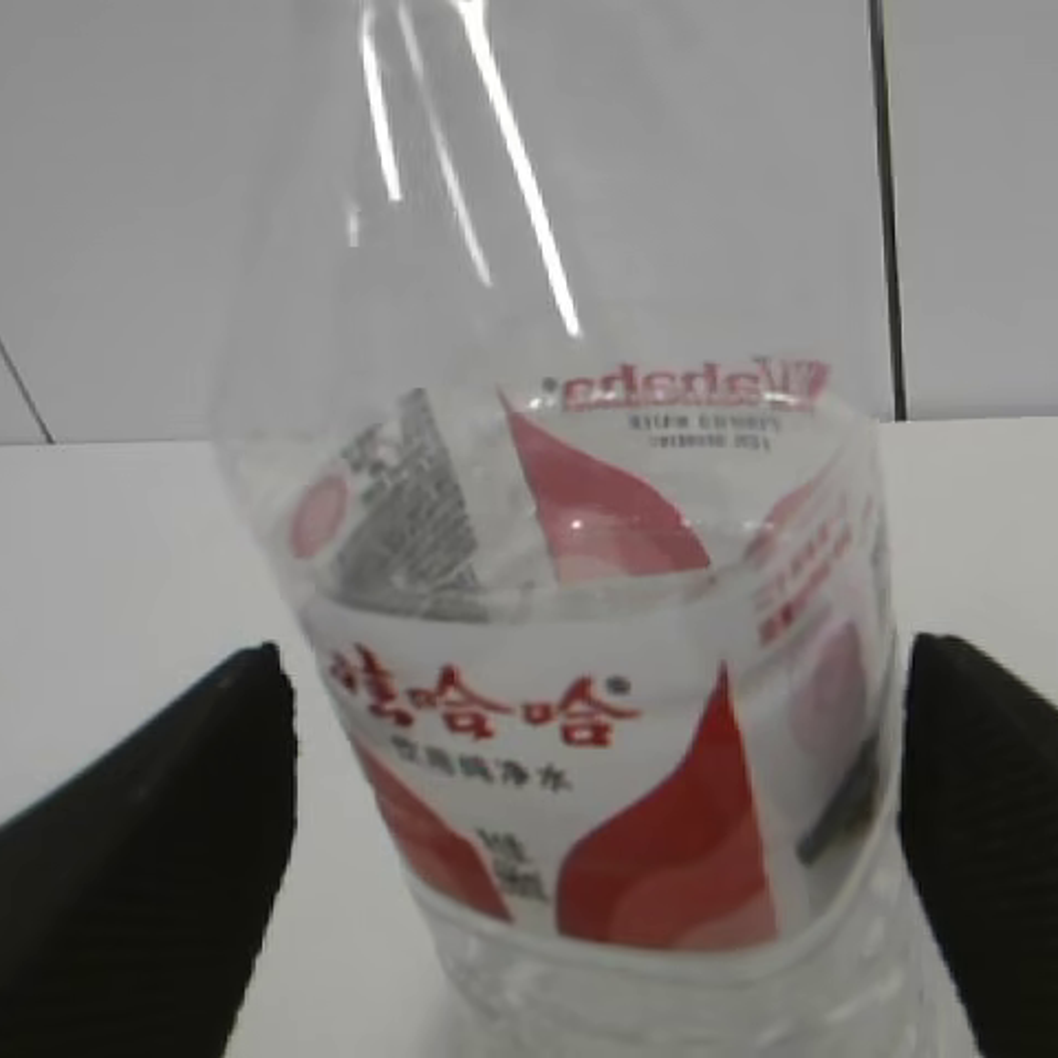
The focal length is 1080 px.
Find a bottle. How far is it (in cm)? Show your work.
Position in the image: (569, 329)
Edges: (267, 553), (882, 509)
Span in pixels = √((882 - 267)² + (553 - 509)²) = 617 px
True span ≈ 22.6 cm
Distance = focal length × true span / span in pixels = 1080 × 22.6 / 617 = 39.6 cm
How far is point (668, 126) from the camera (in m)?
0.355
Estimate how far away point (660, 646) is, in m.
0.093
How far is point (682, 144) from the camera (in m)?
0.357
